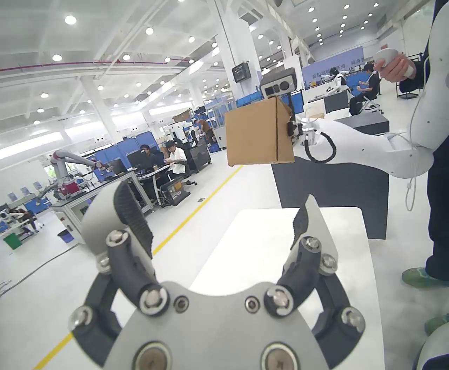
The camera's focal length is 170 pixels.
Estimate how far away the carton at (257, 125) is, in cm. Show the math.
Physical span ~ 8.0 cm
Endpoints: (256, 101), (261, 164)
Apparent span = sqrt((261 - 256)**2 + (164 - 101)**2) = 63 px
Distance from the camera = focal length * physical span / apparent span = 170 * 8.0 / 63 = 21.6 cm
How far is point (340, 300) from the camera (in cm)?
7.1
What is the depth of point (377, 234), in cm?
123.8
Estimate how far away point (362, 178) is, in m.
1.09
